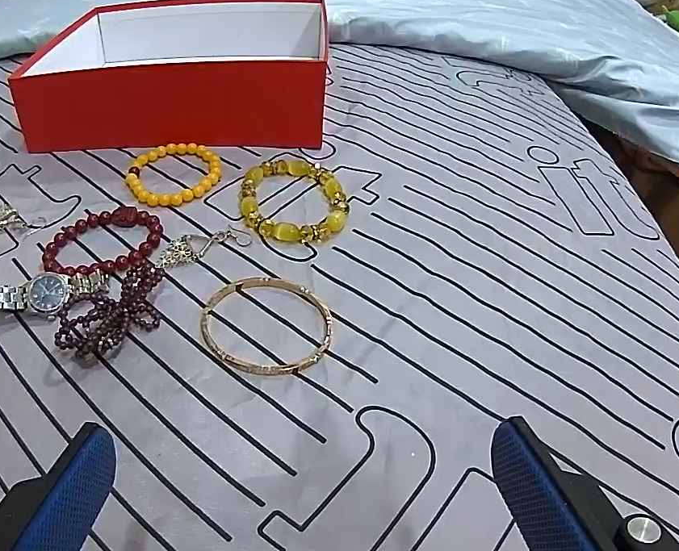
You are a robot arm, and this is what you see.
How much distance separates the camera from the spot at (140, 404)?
About 20.1 cm

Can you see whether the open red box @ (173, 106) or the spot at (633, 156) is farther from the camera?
The spot at (633, 156)

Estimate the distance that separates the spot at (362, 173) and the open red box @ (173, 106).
About 13.6 cm

